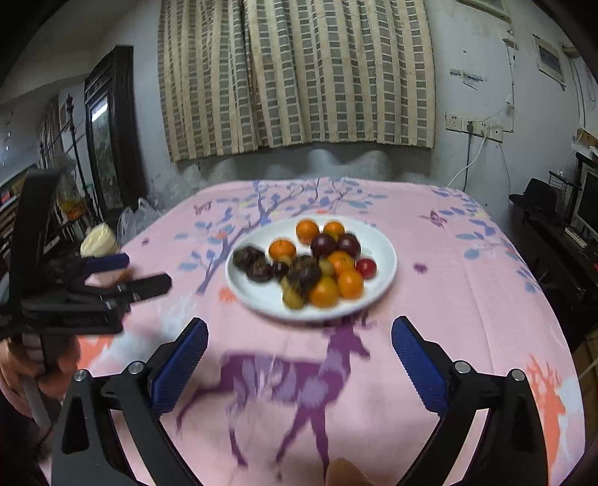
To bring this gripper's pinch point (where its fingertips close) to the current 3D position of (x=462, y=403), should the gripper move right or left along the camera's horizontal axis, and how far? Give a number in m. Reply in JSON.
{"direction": "right", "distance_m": 0.048}

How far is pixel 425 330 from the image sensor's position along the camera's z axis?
0.772 ft

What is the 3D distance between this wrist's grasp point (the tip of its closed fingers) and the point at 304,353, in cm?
13.0

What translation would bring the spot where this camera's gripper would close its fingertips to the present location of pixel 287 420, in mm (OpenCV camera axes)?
(-13, 118, 44)

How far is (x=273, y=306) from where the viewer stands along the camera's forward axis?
0.296m

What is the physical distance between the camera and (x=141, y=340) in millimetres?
256

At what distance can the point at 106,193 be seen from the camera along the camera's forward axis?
1274mm

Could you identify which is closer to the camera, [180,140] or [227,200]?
[227,200]

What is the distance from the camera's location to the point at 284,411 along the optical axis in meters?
0.181

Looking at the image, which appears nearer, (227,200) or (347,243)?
(347,243)

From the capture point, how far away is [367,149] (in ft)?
3.182

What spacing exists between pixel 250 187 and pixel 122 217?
36.46 inches

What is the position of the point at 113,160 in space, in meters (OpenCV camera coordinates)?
(-1.301, -0.654, 1.100)

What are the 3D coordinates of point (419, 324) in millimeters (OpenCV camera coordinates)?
(144, 85, 244)

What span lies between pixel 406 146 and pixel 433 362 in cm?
109.4

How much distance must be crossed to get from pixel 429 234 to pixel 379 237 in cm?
13.2

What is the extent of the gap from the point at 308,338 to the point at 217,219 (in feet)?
1.349

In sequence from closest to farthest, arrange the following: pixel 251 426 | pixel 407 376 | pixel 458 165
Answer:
1. pixel 251 426
2. pixel 407 376
3. pixel 458 165

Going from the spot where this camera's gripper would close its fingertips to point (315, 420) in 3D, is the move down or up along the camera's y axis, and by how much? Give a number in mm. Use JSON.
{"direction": "down", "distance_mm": 116}

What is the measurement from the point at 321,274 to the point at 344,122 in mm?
853

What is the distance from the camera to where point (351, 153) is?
1000mm

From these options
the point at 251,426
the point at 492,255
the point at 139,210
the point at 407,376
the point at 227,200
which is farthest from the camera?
the point at 139,210

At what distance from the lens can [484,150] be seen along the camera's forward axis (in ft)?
2.522

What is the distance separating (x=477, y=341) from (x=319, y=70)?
107.6 cm

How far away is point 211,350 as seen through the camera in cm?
24.4

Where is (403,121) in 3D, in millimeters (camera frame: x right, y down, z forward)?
(423, -549, 767)

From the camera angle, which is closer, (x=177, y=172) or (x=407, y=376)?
(x=407, y=376)
